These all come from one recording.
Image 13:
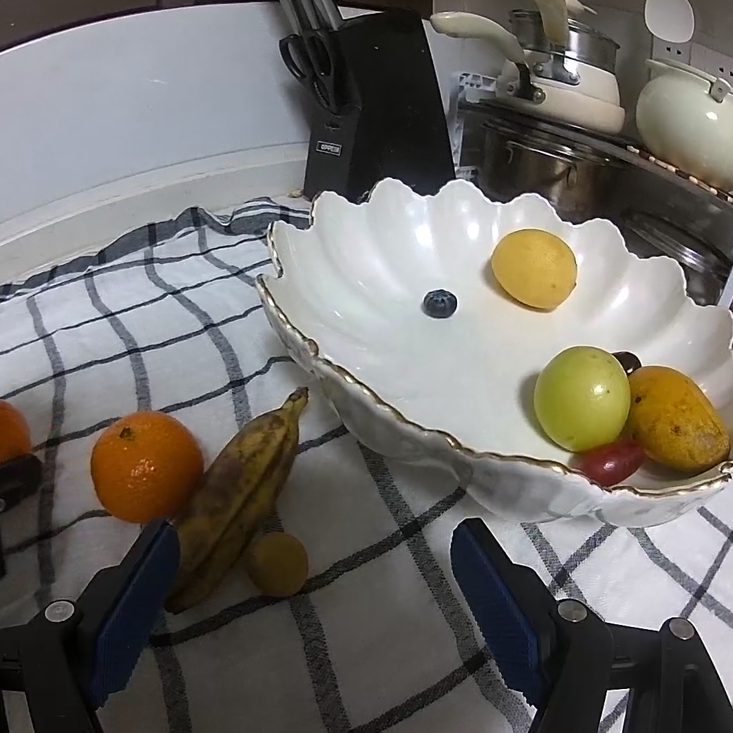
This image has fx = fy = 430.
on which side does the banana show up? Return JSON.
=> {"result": "left"}
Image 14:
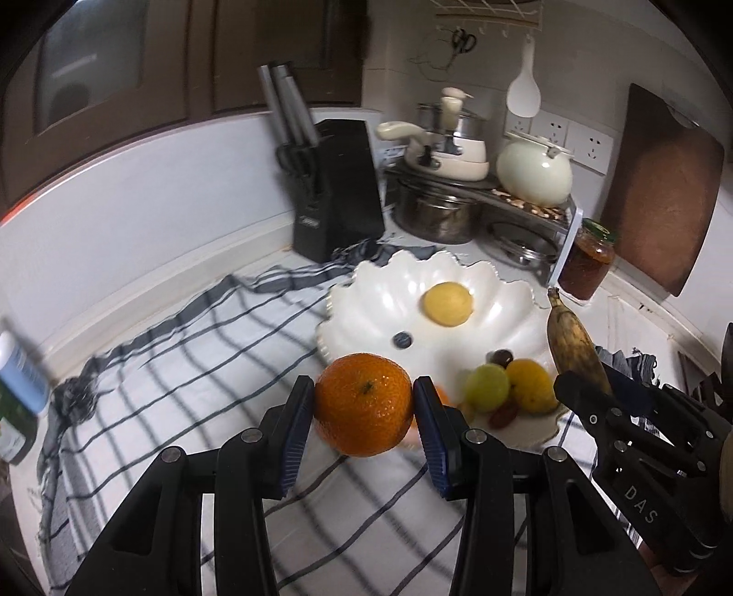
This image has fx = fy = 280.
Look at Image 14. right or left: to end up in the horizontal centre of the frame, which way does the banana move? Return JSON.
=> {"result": "left"}
